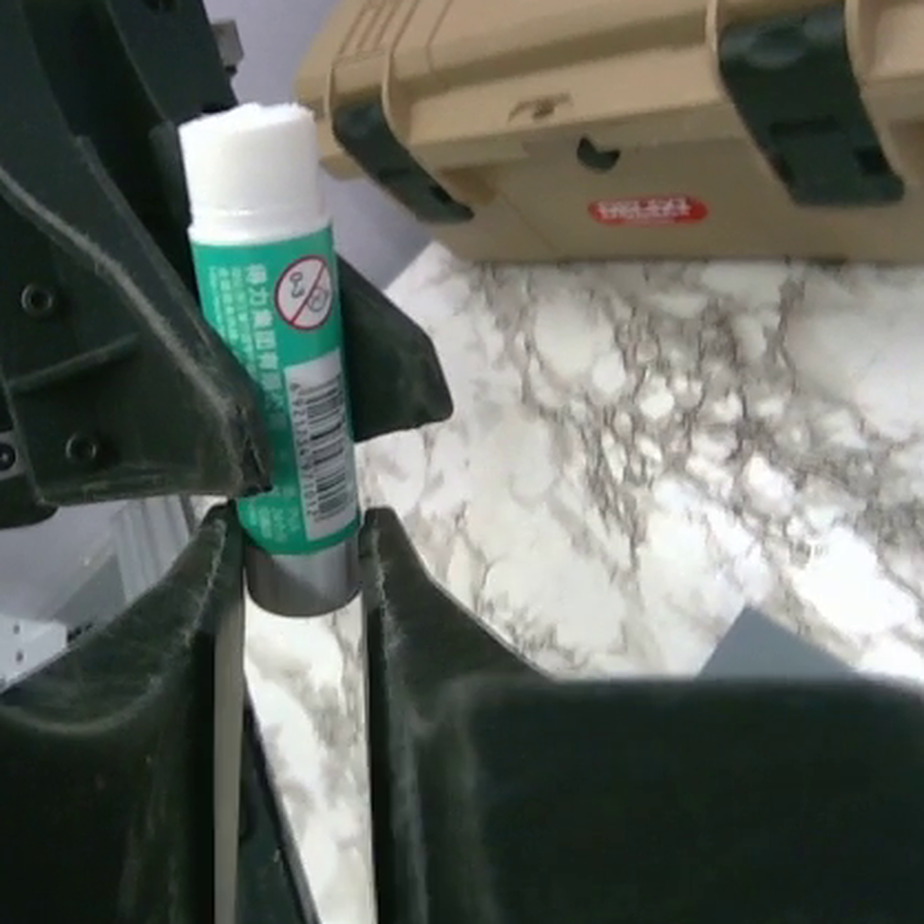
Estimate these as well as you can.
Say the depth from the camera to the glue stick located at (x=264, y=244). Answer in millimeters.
112 millimeters
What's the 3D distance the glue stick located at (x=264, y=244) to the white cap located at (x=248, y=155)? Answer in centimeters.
1.1 centimeters
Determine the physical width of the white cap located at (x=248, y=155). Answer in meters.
0.017 meters
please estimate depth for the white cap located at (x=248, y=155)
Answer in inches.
4.3 inches
